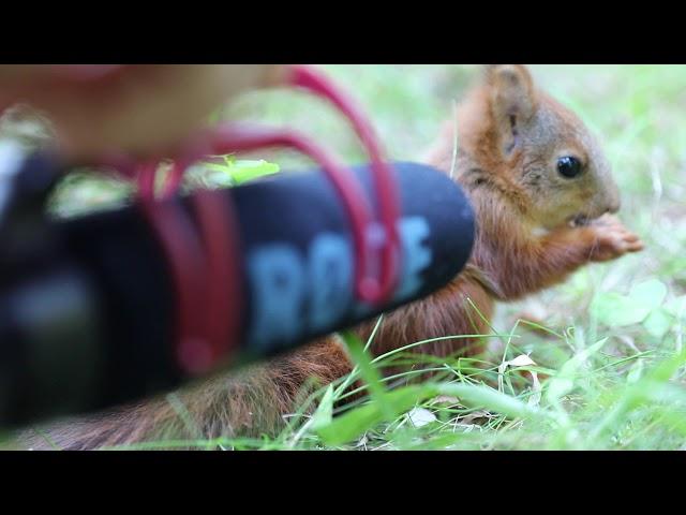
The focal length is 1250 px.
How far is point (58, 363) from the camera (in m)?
0.266
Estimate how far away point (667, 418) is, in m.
0.348
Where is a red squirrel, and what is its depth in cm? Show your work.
Position in the image: (506, 262)
Opposite edges: (30, 446), (600, 150)
Size in pixels = √((600 - 30)² + (446 - 150)²) = 642 px
Physical size ≈ 24.9 cm
Depth = focal length × physical size / size in pixels = 1250 × 24.9 / 642 = 48.5 cm
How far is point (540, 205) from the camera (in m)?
0.490
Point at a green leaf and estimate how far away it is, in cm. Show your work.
Position in the image: (368, 416)
Opposite edges: (322, 439), (422, 388)
Size in pixels = √((422 - 322)² + (439 - 388)²) = 112 px
Physical size ≈ 3.1 cm
Depth = focal length × physical size / size in pixels = 1250 × 3.1 / 112 = 34.6 cm
